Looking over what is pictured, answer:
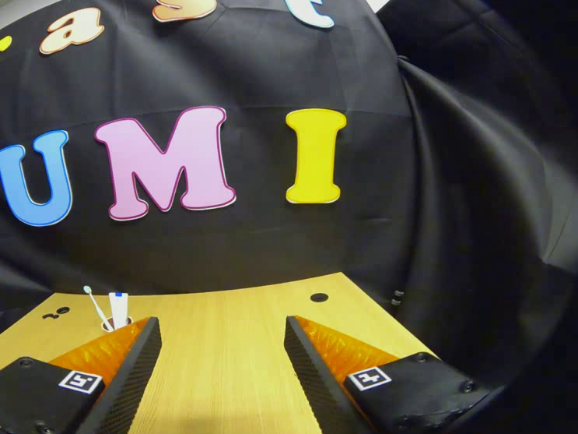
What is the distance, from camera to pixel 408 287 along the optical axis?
0.829 metres

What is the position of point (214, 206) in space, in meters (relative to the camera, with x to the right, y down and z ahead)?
(-0.206, -0.034, 0.671)

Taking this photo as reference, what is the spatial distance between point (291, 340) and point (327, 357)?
0.111ft

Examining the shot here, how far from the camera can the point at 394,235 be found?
2.818 feet

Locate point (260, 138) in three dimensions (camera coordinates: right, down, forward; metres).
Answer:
(-0.072, -0.247, 0.661)

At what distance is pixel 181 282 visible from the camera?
0.734 meters

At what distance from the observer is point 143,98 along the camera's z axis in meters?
0.516

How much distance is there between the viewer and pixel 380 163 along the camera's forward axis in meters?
0.780

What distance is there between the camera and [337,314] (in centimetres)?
62.8

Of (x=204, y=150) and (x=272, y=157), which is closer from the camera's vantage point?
(x=204, y=150)

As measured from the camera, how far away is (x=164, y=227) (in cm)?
64.5

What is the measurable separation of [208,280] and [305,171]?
49.4cm

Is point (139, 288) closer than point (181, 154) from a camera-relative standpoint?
No

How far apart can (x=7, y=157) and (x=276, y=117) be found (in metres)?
0.861

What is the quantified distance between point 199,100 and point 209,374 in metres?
0.753

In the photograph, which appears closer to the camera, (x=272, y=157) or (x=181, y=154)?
(x=181, y=154)

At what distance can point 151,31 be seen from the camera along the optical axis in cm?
45.8

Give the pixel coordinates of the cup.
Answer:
(117, 325)
